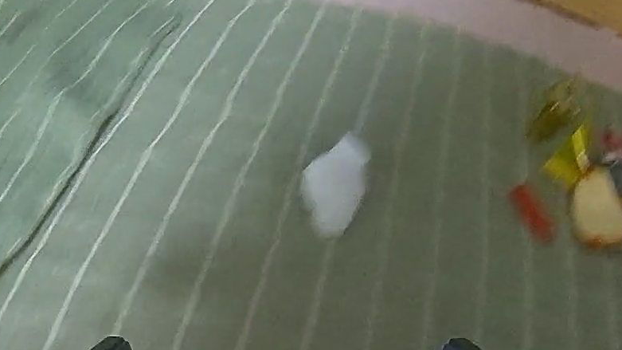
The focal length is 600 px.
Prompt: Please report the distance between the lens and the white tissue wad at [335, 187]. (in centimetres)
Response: roughly 33.0 cm

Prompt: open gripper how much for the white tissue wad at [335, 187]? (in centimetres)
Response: roughly 3.7 cm

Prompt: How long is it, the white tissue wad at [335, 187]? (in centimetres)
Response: roughly 5.9 cm

